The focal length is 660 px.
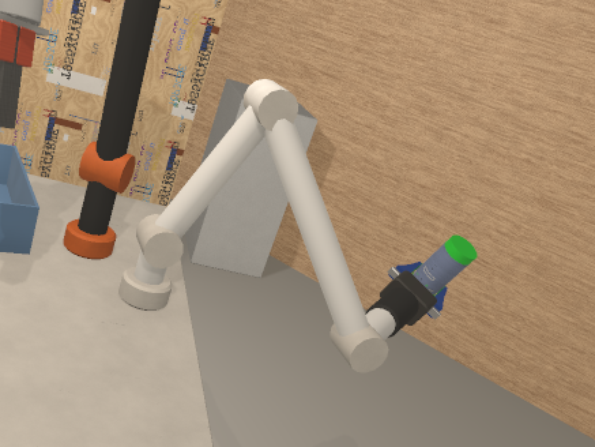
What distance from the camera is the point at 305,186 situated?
84.5 centimetres

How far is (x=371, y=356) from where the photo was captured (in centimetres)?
85.7

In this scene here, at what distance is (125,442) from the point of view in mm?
627

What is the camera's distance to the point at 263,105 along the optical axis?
821 millimetres

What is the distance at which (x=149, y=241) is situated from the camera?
0.837 m

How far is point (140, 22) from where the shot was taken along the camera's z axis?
0.839 m
